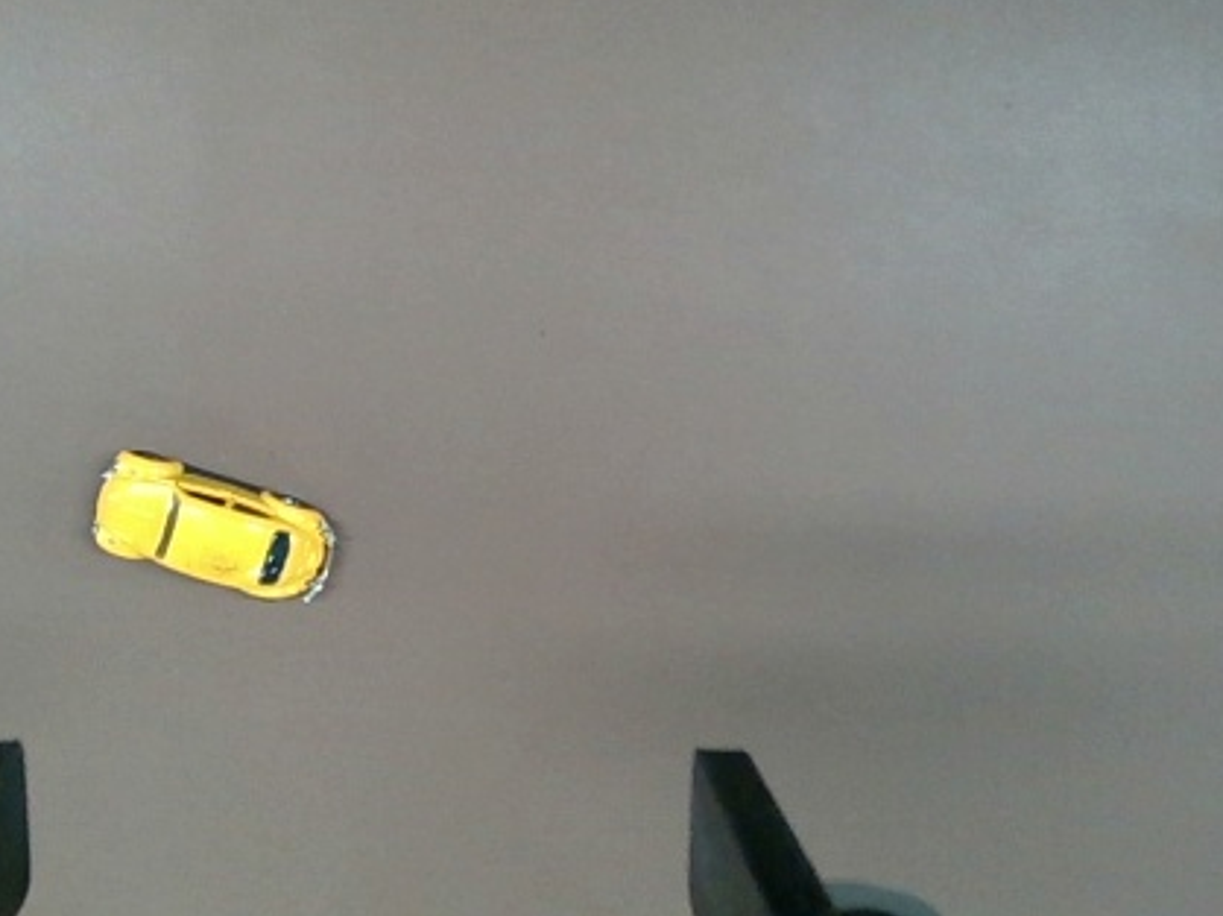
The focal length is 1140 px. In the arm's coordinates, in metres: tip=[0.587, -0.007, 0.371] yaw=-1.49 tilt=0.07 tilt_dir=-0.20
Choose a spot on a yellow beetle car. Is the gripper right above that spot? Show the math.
Yellow beetle car: pixel (206, 525)
Spot straight below the gripper: (398, 449)
Offset right in the image ≈ -0.085 m
Offset up in the image ≈ -0.028 m
Image right, in the arm's axes = (cos(yaw), sin(yaw)) = (cos(-1.49), sin(-1.49)) = (0.081, -0.997)
Image up, in the arm's axes = (-sin(yaw), cos(yaw)) = (0.997, 0.081)
Move = offset right * image right + offset up * image up = -0.085 * (0.081, -0.997) + (-0.028) * (0.997, 0.081) = (-0.035, 0.082) m
Goal = tip + move = (0.587, -0.007) + (-0.035, 0.082) = (0.552, 0.075) m
Distance to move = sqrt((-0.035)^2 + 0.082^2) = 0.089 m
Lined up (within 0.02 m)? 0.089 >= 0.02, so no
